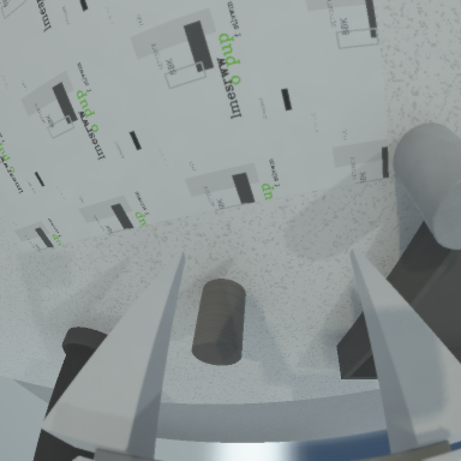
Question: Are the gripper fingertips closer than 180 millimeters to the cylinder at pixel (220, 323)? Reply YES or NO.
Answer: YES

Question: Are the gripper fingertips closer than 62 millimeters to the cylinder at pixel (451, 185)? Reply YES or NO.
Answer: NO

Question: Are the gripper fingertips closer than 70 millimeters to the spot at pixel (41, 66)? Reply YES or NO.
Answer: NO

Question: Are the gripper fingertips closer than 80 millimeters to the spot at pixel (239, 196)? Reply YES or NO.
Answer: YES

